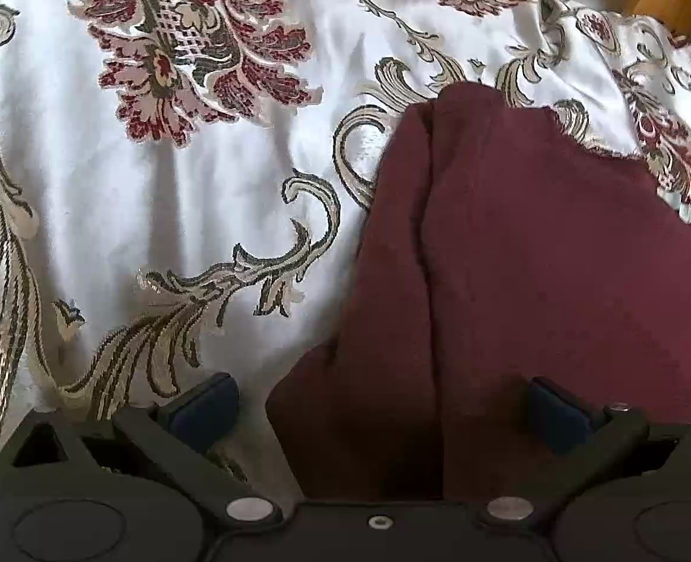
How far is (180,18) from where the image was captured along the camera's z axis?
19.7 centimetres

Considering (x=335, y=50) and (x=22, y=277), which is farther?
(x=335, y=50)

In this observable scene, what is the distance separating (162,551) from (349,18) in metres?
0.315

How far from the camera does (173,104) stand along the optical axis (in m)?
0.186

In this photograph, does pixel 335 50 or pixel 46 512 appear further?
pixel 335 50

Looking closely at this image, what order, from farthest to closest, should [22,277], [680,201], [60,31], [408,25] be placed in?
1. [408,25]
2. [680,201]
3. [60,31]
4. [22,277]

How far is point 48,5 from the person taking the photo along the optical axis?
143 mm

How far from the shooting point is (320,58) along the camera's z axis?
24.8cm

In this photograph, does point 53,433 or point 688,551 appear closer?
point 688,551

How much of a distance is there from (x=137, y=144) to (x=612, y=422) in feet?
0.638

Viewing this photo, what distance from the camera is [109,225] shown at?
155 mm

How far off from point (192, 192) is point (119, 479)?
13.8 cm

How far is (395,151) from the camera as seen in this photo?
0.217 meters

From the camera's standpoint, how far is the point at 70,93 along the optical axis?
14.9 centimetres

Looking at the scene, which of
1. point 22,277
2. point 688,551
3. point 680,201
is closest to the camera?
point 688,551

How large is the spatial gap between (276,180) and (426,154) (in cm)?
7.6

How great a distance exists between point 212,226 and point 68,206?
0.062 metres

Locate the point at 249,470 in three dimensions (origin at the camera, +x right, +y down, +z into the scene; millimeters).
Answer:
(-33, 63, 138)

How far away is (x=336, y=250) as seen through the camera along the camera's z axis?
0.646ft

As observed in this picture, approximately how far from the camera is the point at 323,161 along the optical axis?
219mm

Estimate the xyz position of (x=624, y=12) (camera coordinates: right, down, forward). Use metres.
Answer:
(0.337, -0.334, 0.394)

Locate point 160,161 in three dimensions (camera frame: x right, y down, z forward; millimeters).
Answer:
(-81, -51, 176)

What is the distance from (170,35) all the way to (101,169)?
3.47 inches
